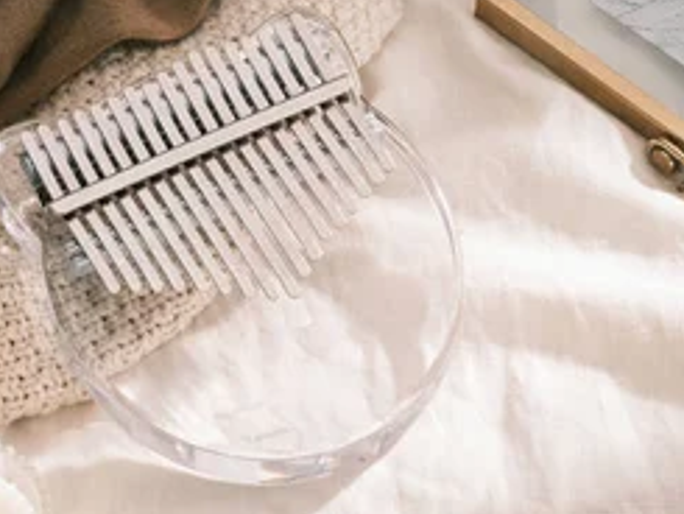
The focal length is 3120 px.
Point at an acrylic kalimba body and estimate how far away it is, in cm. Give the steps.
Position in the image: (244, 255)
Endpoints: (93, 104), (406, 423)
Span in the image = sqrt((406 - 93)^2 + (423 - 104)^2) = 447 px
Physical span ≈ 15.8 cm
Depth = focal length * physical span / span in the image = 3120 * 15.8 / 447 = 110.3 cm
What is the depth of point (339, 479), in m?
1.10
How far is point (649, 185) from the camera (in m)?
1.18
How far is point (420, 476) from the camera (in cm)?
110.2
